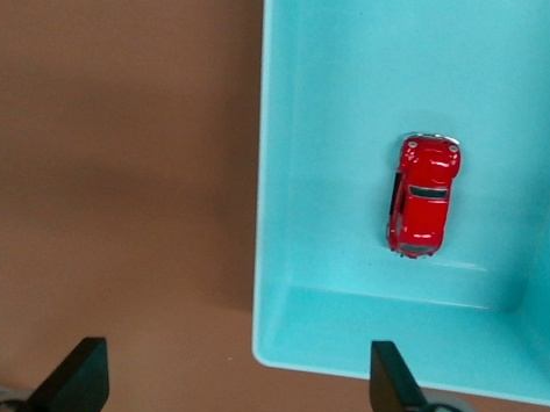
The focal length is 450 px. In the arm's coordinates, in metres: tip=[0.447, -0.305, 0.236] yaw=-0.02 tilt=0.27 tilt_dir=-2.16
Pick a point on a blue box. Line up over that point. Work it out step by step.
Blue box: pixel (281, 139)
Going straight down, the gripper lands at: (297, 165)
Error right in the image ≈ -0.009 m
Error up in the image ≈ 0.033 m
Image right, in the arm's axes = (cos(yaw), sin(yaw)) = (cos(-0.02), sin(-0.02)) = (1.000, -0.020)
Image up, in the arm's axes = (-sin(yaw), cos(yaw)) = (0.020, 1.000)
Move = error right × image right + error up × image up = -0.009 × (1.000, -0.020) + 0.033 × (0.020, 1.000) = (-0.008, 0.033) m
New position = tip + move = (0.447, -0.305) + (-0.008, 0.033) = (0.439, -0.272) m
Length of the move = √((-0.008)² + 0.033²) = 0.034 m
Lined up to begin with (within 0.02 m)? 0.034 ≥ 0.02, so no
